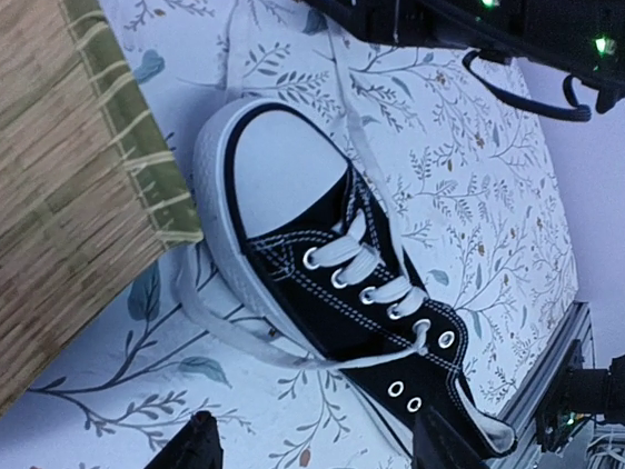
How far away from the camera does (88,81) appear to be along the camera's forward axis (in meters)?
0.118

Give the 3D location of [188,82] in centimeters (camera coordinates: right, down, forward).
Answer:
(-6.2, -7.6, 17.4)

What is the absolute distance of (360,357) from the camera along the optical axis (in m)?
0.164

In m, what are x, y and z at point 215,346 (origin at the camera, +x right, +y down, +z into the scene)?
(-0.044, 0.050, 0.161)

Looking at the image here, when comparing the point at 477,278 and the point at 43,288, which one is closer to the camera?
the point at 43,288

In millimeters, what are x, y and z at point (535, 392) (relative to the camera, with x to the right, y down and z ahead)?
(257, 182, 359)

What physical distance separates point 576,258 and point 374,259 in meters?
0.574

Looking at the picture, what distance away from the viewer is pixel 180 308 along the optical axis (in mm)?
155

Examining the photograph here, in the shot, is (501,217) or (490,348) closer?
(490,348)

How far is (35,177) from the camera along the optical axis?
0.361ft

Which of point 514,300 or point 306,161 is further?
point 514,300

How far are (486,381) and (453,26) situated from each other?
28.0 cm

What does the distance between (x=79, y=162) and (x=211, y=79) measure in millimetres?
90

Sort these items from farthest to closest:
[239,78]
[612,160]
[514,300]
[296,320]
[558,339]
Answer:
[612,160] → [558,339] → [514,300] → [239,78] → [296,320]

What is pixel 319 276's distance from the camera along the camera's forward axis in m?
0.155

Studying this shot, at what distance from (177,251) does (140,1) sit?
13.5 cm

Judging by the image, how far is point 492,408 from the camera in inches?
11.62

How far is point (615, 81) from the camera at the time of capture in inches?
4.86

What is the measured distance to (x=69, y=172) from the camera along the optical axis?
11.5cm

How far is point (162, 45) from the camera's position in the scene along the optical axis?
6.57 inches

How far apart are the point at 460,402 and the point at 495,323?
0.152m

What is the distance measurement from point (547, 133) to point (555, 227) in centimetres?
17.1

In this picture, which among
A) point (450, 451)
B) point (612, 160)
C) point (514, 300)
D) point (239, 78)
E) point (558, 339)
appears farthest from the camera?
point (612, 160)
